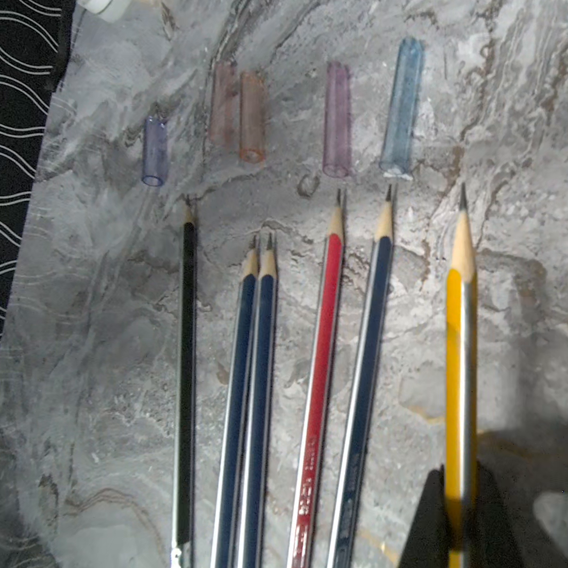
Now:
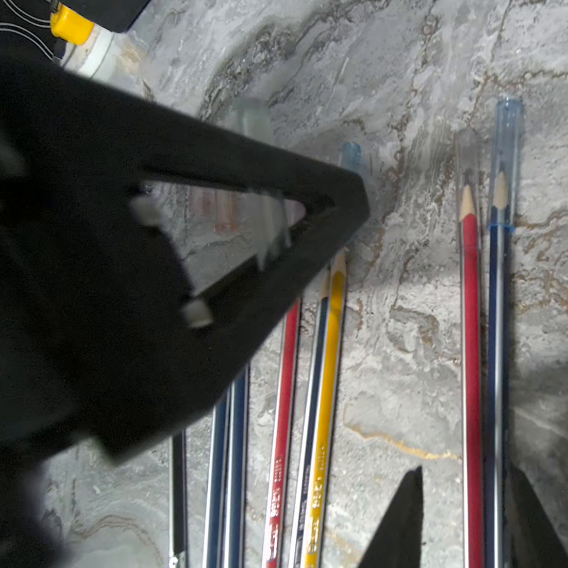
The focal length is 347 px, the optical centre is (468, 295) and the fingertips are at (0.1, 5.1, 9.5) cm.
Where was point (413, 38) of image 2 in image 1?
out of view
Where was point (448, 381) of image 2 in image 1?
[560, 353]
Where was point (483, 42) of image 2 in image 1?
out of view
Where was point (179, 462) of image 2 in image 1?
[187, 434]
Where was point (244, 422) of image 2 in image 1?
[266, 392]
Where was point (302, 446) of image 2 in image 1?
[345, 428]
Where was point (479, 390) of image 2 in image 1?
out of view
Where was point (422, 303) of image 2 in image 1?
[520, 244]
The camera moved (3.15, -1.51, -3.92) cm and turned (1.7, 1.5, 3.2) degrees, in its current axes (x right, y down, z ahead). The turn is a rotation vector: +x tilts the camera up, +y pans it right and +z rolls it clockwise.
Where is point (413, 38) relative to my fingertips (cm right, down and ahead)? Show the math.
In image 1: out of view, so can't triangulate
Estimated depth ≈ 16.9 cm
Right of the camera ≈ -2.7 cm
Down from the camera ≈ -11.7 cm
Offset = (right, down, depth) - fingertips = (-2.7, -11.7, 16.9) - (0.1, 5.1, 9.5) = (-2.8, -16.8, 7.4) cm
Is that point where the fingertips would close? no
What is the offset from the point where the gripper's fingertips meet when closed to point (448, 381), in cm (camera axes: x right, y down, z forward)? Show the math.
In image 1: (560, 353)
Lens distortion: small
Without the rotation = (560, 353) rotated by (-1.7, -1.5, -3.2) degrees = (554, 358)
Parallax in x = 554 - 448 = 106 px
Pixels from centre = 554 - 468 = 86 px
Depth = (focal length · move right - pixels from centre · move ahead) / parallax = (347 · 3.15 - 86 · (-3.92)) / 106 = (1093.05 - (-337.12)) / 106 = 1430.17 / 106 = 13.5 cm
Right of the camera = (x - centre x) · depth / focal length = (448 - 468) · 13.5 / 347 = -0.8 cm
Down from the camera = (y - centre y) · depth / focal length = (381 - 295) · 13.5 / 347 = 3.3 cm
Offset = (right, down, depth) - fingertips = (-0.8, 3.3, 13.5) - (0.1, 5.1, 9.5) = (-0.9, -1.8, 4.0) cm
Is that point where the fingertips would close? no
